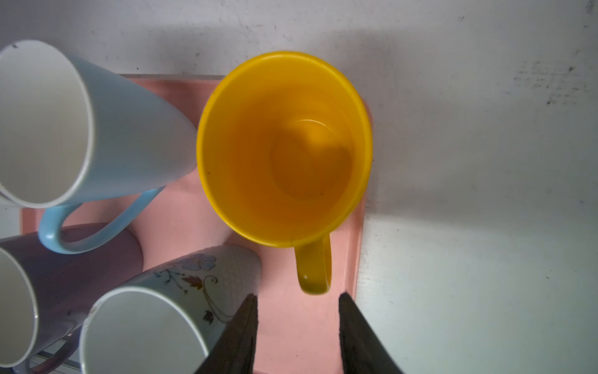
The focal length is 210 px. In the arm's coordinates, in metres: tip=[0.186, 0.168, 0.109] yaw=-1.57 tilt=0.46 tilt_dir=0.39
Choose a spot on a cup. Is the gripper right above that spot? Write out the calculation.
Cup: pixel (94, 139)
Spot straight below the gripper: (304, 286)
Offset right in the picture ~ -0.104 m
Offset up in the picture ~ 0.071 m
Picture right, in the arm's axes = (cos(yaw), sin(yaw)) = (cos(-1.57), sin(-1.57)) = (0.001, -1.000)
Picture up, in the arm's axes = (-sin(yaw), cos(yaw)) = (1.000, 0.001)
Move = offset right * picture right + offset up * picture up = -0.104 * (0.001, -1.000) + 0.071 * (1.000, 0.001) = (0.071, 0.104) m
Goal = tip + move = (0.186, 0.168) + (0.071, 0.104) = (0.257, 0.272) m
Distance to move = sqrt(0.071**2 + 0.104**2) = 0.126 m
Lined up (within 0.02 m)? 0.126 >= 0.02, so no
